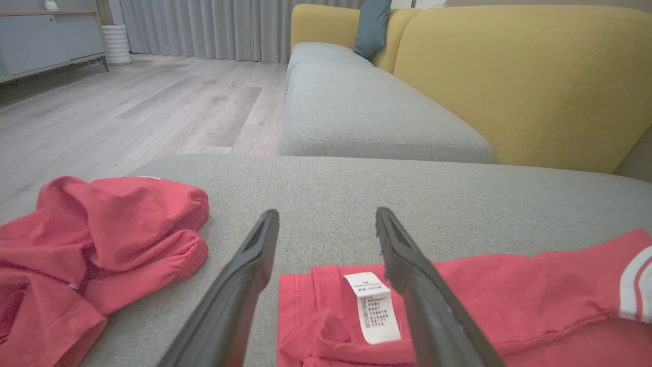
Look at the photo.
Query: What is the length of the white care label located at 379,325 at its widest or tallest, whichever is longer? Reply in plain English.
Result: The real-world length of the white care label located at 379,325 comes to approximately 50 millimetres.
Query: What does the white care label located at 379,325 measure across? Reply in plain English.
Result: From the image, the width of the white care label located at 379,325 is estimated at 25 millimetres.
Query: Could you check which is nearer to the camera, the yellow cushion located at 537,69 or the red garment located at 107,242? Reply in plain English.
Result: Between the red garment located at 107,242 and the yellow cushion located at 537,69, the nearer to the camera turns out to be the red garment.
